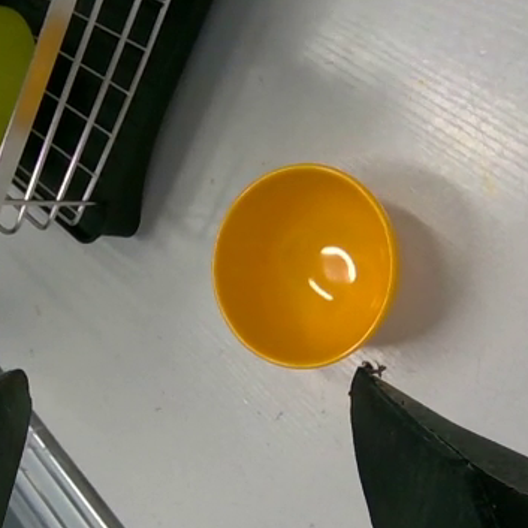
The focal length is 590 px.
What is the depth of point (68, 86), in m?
0.338
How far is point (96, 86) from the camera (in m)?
0.423
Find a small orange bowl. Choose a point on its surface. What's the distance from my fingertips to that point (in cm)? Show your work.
Where the fingertips would meet: at (187, 385), depth ≈ 14.9 cm
Small orange bowl: at (304, 259), depth ≈ 36.0 cm
Ahead = object depth - fingertip depth = 36.0 - 14.9 = 21.1 cm
Right of the fingertips ≈ 6.4 cm
Down from the fingertips ≈ -5.1 cm
Distance = √(ahead² + right² + down²) = √(21.1² + 6.4² + (-5.1)²) = 22.6 cm
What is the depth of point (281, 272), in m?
0.365
